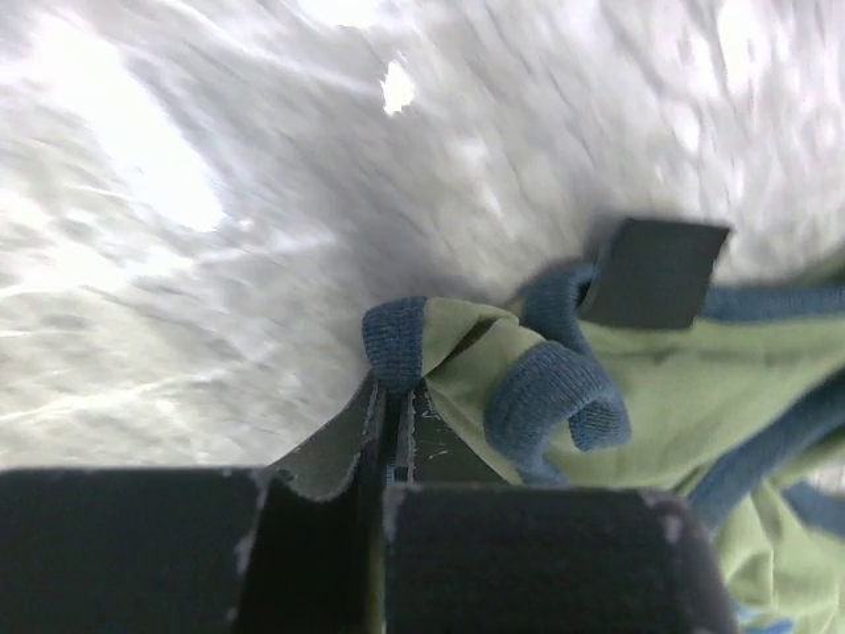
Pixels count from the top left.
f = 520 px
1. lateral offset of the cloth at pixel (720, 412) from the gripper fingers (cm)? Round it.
Right by 10 cm.
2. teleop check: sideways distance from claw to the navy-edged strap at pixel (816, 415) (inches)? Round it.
Right by 6 in.
